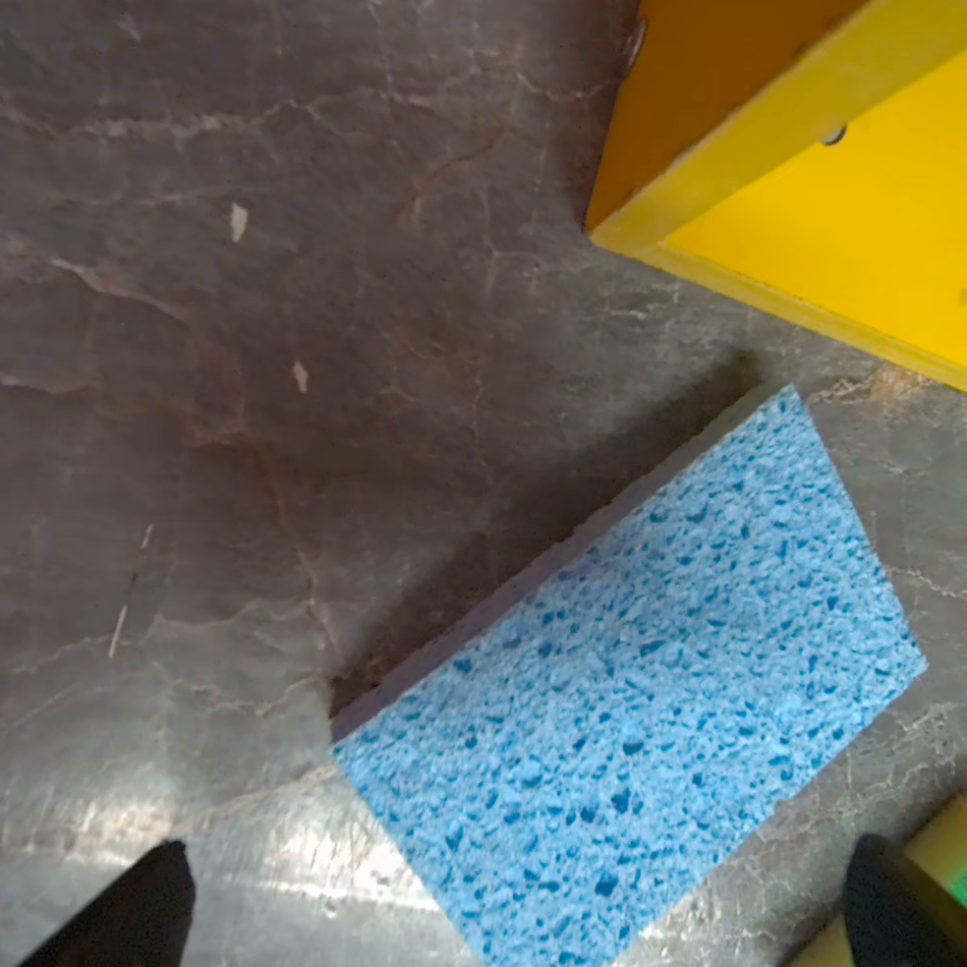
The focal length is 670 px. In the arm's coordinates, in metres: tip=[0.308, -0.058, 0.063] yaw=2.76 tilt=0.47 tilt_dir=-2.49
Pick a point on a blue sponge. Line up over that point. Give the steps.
Blue sponge: pixel (567, 759)
Going straight down, the gripper lands at: (469, 755)
Offset right in the picture ≈ 0.020 m
Offset up in the picture ≈ -0.003 m
Picture right, in the arm's axes = (cos(yaw), sin(yaw)) = (cos(2.76), sin(2.76)) = (-0.928, 0.372)
Picture up, in the arm's axes = (-sin(yaw), cos(yaw)) = (-0.372, -0.928)
Move = offset right × picture right + offset up × picture up = 0.020 × (-0.928, 0.372) + (-0.003) × (-0.372, -0.928) = (-0.017, 0.010) m
Target = tip + move = (0.308, -0.058) + (-0.017, 0.010) = (0.291, -0.048) m
Length of the move = √((-0.017)² + 0.010²) = 0.01972 m
Lined up before moving (within 0.02 m)? 0.01972 < 0.02, so yes
